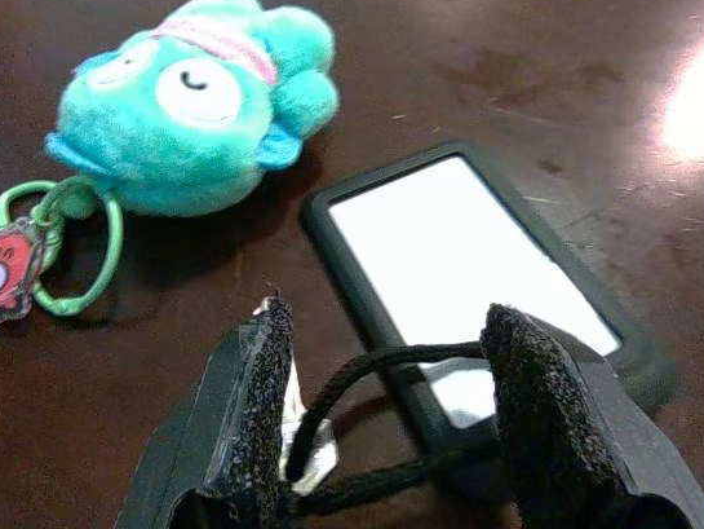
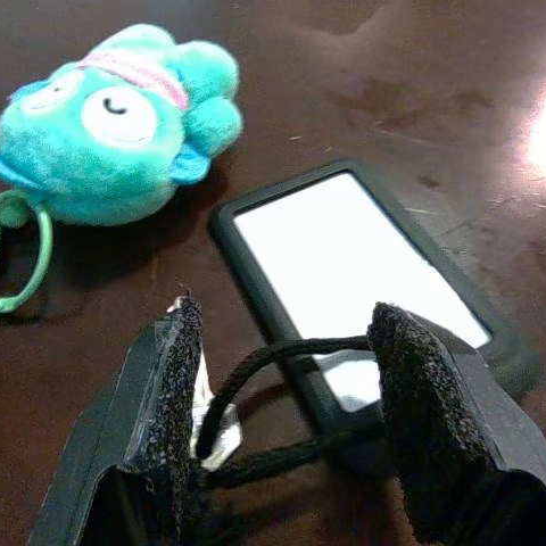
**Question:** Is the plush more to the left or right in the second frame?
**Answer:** Left

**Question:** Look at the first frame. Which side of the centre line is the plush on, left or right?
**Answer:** Left

